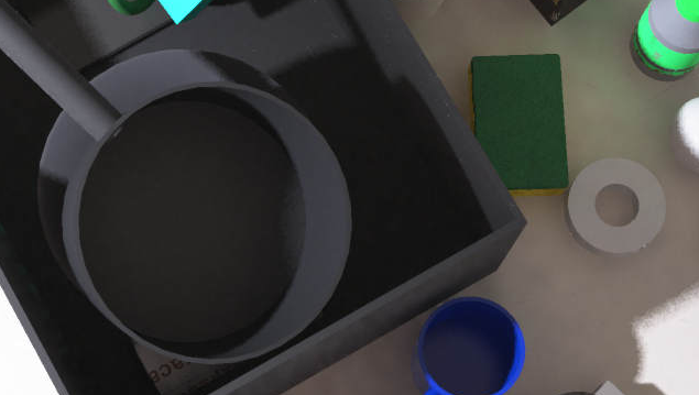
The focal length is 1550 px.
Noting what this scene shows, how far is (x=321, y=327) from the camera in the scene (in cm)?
111.1

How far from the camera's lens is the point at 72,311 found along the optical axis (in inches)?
43.69

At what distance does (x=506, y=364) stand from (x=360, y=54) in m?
0.25

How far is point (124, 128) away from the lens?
1008 mm

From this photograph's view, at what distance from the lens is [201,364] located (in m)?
1.06

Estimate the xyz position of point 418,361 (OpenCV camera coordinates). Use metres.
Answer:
(0.046, 0.109, 1.034)

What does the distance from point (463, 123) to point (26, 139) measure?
0.35 metres

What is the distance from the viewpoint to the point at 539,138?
1118mm

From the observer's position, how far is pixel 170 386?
105.4 centimetres

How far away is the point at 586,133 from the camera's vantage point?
3.771 ft

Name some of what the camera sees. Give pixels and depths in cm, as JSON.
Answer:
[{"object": "pot", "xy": [181, 196], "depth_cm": 101.8}, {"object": "bottle", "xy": [679, 28], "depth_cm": 107.4}, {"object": "mug", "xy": [463, 359], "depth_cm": 110.7}]

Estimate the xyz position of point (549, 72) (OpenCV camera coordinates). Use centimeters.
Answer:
(14.5, -9.1, 112.9)

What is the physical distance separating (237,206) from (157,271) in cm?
6.8

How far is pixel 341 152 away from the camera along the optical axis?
1.14 metres
